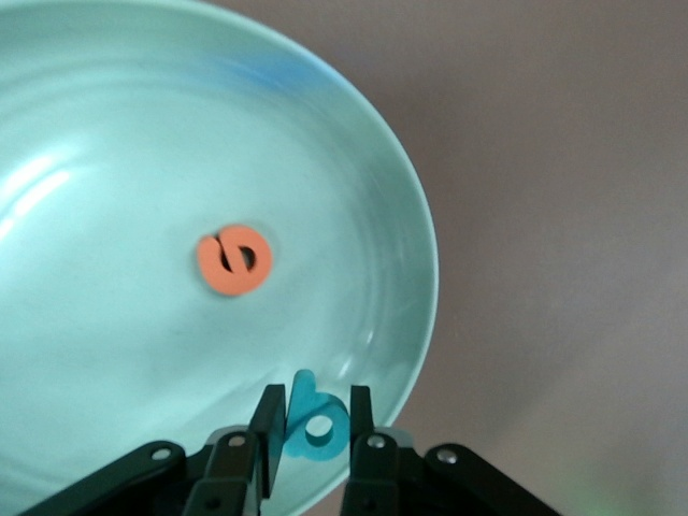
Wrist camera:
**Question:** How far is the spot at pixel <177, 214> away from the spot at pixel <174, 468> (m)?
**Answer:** Roughly 0.080 metres.

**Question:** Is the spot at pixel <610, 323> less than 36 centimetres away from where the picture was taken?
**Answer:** Yes.

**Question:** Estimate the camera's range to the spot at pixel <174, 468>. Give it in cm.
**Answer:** Roughly 10.6 centimetres.

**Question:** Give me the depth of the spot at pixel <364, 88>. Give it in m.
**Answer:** Roughly 0.161 metres.

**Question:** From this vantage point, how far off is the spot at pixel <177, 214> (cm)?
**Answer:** Roughly 14.4 centimetres.

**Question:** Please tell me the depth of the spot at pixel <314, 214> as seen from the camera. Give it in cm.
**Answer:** Roughly 16.0 centimetres.

